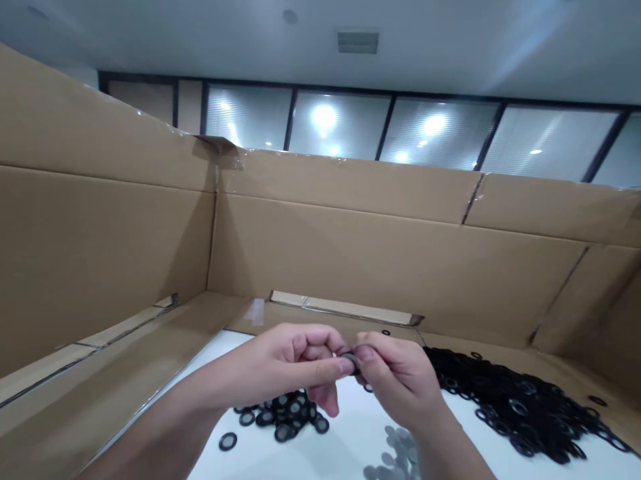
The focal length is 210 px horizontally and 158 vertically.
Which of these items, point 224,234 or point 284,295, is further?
point 284,295

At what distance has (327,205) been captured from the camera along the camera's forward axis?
621mm

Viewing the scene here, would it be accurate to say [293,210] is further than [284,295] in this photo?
No

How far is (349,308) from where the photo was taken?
0.766 metres

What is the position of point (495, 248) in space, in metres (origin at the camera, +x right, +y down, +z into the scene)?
(0.486, 0.034, 0.590)

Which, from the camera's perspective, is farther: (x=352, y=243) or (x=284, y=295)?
(x=284, y=295)

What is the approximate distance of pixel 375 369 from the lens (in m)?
0.158

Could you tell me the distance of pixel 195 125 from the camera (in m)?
2.459

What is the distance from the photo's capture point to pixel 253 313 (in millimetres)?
634

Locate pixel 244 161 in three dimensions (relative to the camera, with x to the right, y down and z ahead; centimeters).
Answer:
(-22.4, -30.5, 62.3)

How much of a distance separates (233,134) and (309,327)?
3.751 metres

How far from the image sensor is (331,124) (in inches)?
120.42

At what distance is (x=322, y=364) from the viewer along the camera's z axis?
162 millimetres

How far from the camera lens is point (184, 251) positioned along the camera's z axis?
59.6cm

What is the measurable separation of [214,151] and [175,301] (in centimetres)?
59.9

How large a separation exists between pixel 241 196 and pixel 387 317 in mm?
723

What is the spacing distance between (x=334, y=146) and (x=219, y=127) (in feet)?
7.310

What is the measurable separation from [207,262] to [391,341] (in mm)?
701

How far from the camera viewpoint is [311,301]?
76.3 cm

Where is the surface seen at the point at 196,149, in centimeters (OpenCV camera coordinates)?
(-32.5, -31.2, 55.5)

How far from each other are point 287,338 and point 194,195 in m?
0.573
